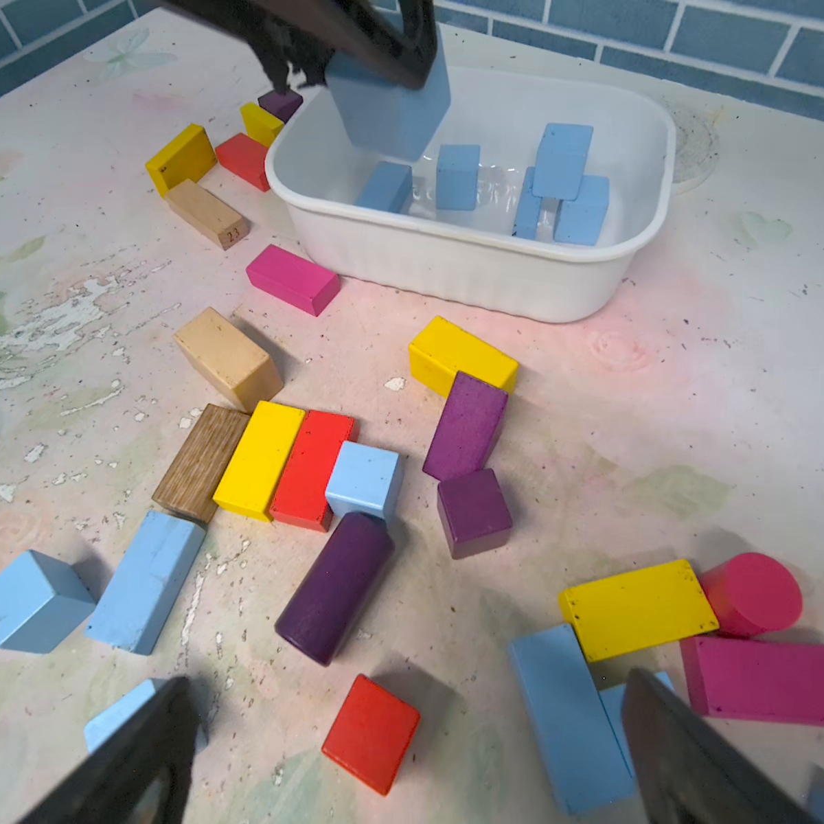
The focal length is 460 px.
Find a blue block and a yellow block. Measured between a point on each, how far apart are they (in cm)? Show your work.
Blue block: at (127, 622), depth ≈ 21.7 cm
Yellow block: at (635, 610), depth ≈ 20.6 cm
Gap across the image ≈ 23.2 cm
Depth gap = 21.7 - 20.6 = 1.1 cm
Straight-line distance = √(gap across the image² + depth gap²) = √(23.2² + 1.1²) = 23.2 cm
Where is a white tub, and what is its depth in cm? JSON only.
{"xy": [452, 255], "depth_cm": 27.6}
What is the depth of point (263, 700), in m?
0.211
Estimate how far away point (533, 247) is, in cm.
25.1
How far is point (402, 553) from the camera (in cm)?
23.9
